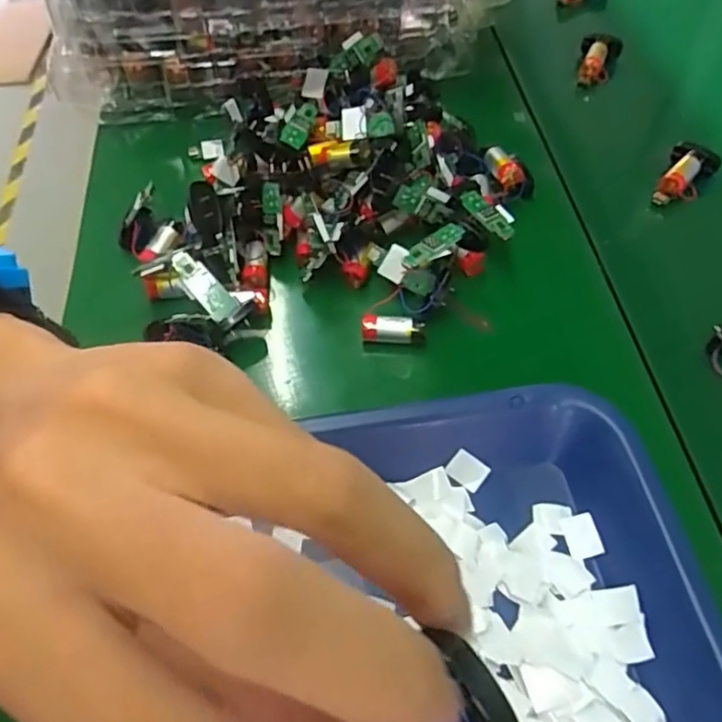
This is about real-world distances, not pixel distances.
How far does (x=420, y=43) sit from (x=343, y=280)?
22.1 centimetres

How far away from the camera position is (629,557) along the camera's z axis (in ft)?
0.956

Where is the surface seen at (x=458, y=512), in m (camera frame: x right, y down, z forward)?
(0.048, 0.074, 0.310)

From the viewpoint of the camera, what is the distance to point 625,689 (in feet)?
0.879

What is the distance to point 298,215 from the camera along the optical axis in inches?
15.63

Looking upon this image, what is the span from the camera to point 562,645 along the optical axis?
0.273 meters

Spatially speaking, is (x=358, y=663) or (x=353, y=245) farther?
(x=353, y=245)

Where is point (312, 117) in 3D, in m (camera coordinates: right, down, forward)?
(-0.032, -0.160, 0.415)

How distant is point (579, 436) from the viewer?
313 millimetres

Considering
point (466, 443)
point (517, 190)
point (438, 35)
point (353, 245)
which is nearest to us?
point (466, 443)

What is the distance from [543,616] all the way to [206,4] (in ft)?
1.417

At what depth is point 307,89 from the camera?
0.435m

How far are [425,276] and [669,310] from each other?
169 mm

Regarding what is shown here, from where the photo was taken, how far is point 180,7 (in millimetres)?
439

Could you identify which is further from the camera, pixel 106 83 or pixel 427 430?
pixel 106 83

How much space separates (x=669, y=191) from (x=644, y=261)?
0.183 feet

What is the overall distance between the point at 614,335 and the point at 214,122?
0.350 m

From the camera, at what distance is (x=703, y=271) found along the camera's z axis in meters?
0.428

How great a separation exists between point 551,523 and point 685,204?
0.281m

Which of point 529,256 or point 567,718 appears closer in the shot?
point 567,718

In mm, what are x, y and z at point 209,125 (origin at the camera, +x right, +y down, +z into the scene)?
(-121, -188, 504)

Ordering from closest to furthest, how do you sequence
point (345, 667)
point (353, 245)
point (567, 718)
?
point (345, 667), point (567, 718), point (353, 245)

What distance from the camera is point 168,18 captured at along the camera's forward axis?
435 mm
